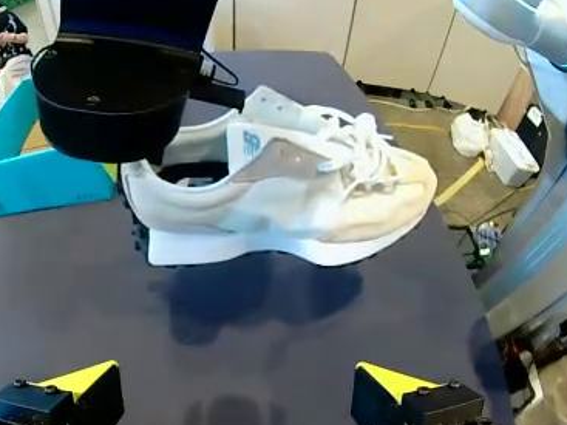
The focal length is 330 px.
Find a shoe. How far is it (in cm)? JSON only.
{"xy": [315, 189], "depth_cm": 23.3}
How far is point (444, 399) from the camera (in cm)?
6.7
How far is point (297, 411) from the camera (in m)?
0.382
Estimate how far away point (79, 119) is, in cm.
10.3
